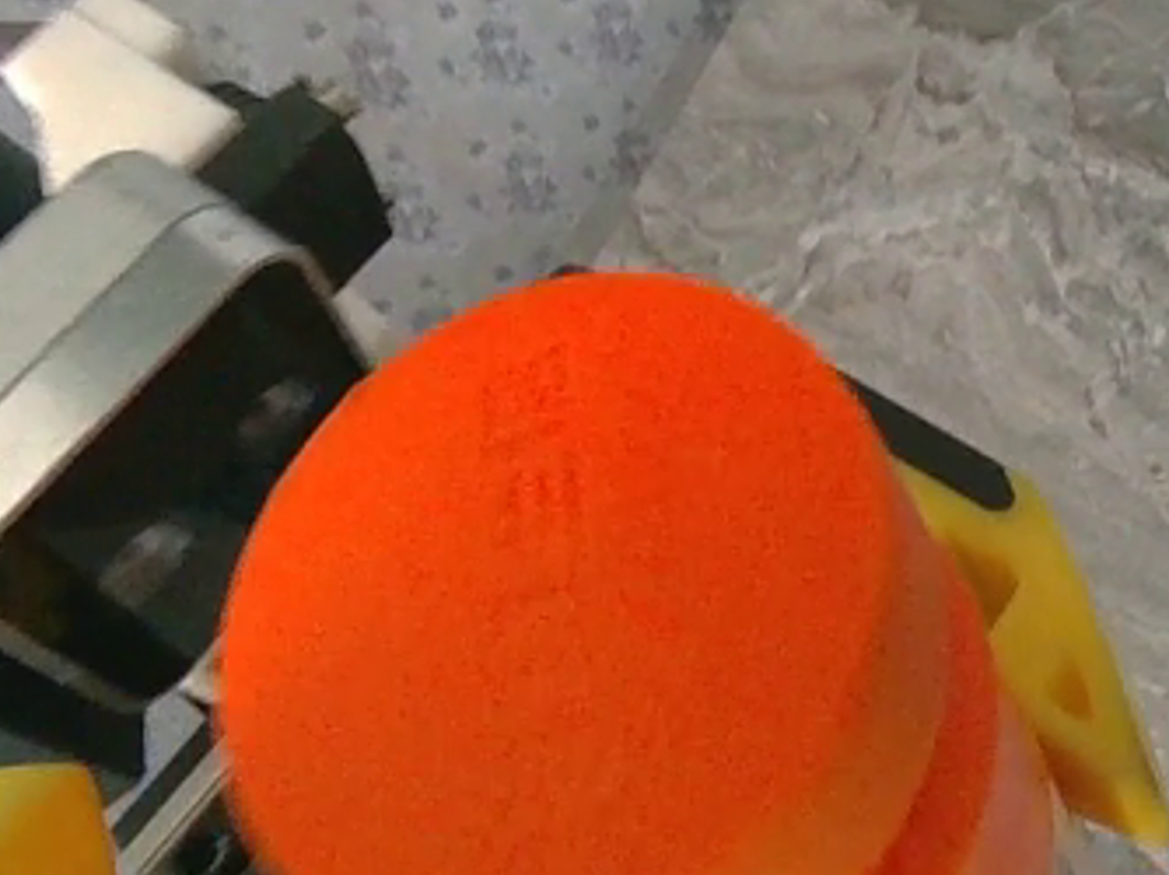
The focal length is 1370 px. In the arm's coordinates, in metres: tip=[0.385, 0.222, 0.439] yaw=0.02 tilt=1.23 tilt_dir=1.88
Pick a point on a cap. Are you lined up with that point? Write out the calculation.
Cap: pixel (561, 635)
Going straight down, the gripper lands at: (667, 820)
Offset right in the image ≈ 0.006 m (measured parallel to the ground, though from here the point appears left of the landing spot)
Offset up in the image ≈ 0.006 m
Image right, in the arm's axes = (cos(yaw), sin(yaw)) = (cos(0.02), sin(0.02)) = (1.000, 0.020)
Image up, in the arm's axes = (-sin(yaw), cos(yaw)) = (-0.020, 1.000)
Move = offset right * image right + offset up * image up = 0.006 * (1.000, 0.020) + 0.006 * (-0.020, 1.000) = (0.006, 0.006) m
Target = tip + move = (0.385, 0.222) + (0.006, 0.006) = (0.391, 0.228) m
Distance to move = sqrt(0.006^2 + 0.006^2) = 0.008 m
Lined up (within 0.02 m)? 0.008 < 0.02, so yes
